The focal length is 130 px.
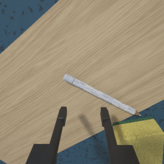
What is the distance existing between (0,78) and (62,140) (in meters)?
0.162

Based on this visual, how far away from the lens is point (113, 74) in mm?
193

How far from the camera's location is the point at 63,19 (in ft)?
0.533

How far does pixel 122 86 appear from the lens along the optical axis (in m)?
0.202

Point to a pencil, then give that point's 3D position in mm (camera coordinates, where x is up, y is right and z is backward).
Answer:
[99,94], at (-20, 28, -197)

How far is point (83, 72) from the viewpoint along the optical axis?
193mm

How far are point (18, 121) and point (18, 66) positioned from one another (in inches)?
4.27

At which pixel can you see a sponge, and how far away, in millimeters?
[142,142], 200 millimeters

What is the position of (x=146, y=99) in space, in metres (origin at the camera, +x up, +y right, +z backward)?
(-0.030, 0.109, -0.212)

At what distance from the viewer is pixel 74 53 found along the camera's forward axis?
180 mm

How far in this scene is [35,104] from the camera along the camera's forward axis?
8.66 inches

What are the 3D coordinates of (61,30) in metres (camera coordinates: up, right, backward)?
(0.068, -0.026, -0.168)

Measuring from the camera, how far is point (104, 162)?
0.941 ft

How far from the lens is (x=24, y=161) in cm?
28.9
